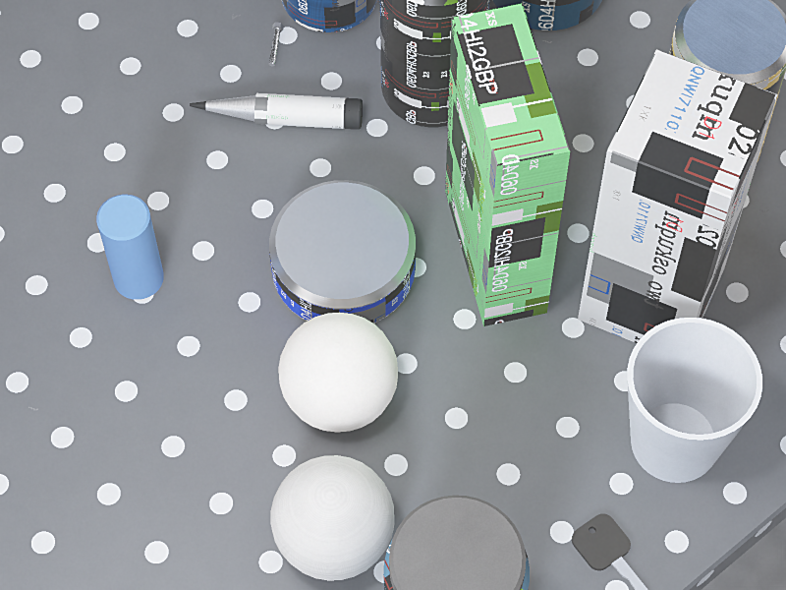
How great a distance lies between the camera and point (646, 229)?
1027 mm

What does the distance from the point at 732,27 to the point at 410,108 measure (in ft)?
0.68

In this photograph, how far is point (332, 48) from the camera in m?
1.24

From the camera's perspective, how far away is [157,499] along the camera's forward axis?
1.10 meters

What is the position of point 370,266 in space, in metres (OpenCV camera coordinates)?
(-0.013, -0.016, 1.123)

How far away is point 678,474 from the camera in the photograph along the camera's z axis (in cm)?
108.3

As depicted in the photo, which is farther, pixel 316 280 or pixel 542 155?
pixel 316 280

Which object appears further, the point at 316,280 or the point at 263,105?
the point at 263,105

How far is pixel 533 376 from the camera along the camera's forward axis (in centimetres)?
113.0

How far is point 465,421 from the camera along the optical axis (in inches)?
43.98

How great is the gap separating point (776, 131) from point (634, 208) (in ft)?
0.75

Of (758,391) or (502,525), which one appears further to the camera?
(758,391)

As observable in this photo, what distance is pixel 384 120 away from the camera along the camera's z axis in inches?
47.66

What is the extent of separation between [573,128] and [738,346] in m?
0.22

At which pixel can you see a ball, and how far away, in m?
(338, 372), 1.061 m

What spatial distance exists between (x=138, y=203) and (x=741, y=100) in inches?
13.36

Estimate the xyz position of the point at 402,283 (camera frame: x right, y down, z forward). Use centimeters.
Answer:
(0.5, -0.6, 112.7)

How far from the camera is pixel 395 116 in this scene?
1212mm
